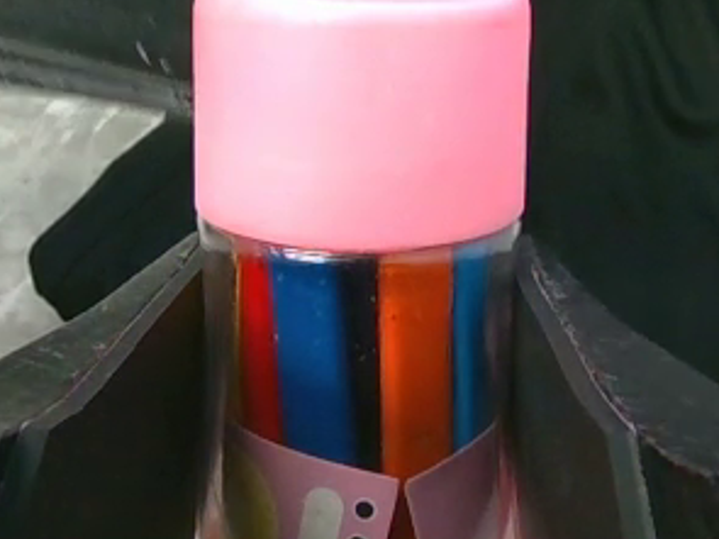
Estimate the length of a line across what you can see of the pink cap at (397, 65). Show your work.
Real size ≈ 4.0 cm
Edges: (193, 65), (527, 65)
Size in the image = 527 − 193 = 334 px
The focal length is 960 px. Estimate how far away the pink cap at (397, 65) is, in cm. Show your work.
Depth = focal length × real size / size in the image = 960 × 4.0 / 334 = 11.5 cm
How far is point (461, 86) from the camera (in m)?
0.11
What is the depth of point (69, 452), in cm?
7.8
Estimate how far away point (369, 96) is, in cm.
10.5
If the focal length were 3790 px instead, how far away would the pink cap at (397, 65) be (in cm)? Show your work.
Depth = focal length × real size / size in the image = 3790 × 4.0 / 334 = 45.4 cm
